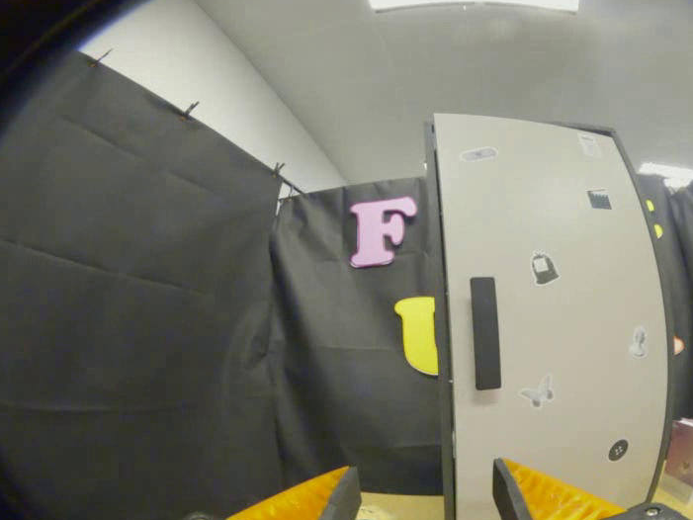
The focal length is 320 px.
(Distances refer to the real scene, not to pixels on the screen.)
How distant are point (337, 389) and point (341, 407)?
83 millimetres

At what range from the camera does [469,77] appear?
81.30 inches

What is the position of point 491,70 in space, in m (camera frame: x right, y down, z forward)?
(1.005, -1.786, 1.922)

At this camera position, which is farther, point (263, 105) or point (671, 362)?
point (263, 105)

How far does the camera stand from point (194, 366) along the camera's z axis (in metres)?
0.91

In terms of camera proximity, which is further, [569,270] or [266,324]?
[266,324]

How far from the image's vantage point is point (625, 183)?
42.5cm

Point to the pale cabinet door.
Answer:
(553, 326)

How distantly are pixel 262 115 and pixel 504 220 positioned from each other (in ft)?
7.86

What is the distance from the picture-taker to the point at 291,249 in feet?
4.83

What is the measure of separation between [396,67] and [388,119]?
2.273 feet

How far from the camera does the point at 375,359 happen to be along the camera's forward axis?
3.657 ft

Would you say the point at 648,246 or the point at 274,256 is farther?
the point at 274,256

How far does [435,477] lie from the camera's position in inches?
32.86

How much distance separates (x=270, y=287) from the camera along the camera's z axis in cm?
139.8

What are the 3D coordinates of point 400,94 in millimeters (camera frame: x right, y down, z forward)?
(373, -1669, 2418)

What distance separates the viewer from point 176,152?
1033mm

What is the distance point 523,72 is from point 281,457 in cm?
318.6
